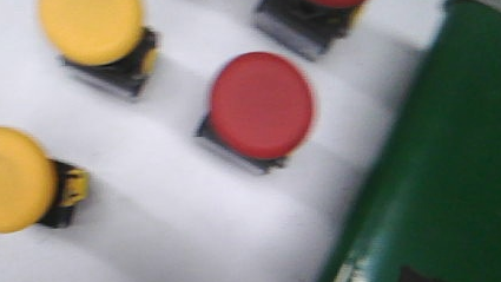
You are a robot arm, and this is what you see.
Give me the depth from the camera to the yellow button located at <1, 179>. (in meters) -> 0.201
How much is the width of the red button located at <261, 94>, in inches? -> 1.4
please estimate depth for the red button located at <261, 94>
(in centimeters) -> 20.3
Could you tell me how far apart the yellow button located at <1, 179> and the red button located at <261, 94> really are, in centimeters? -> 9.5
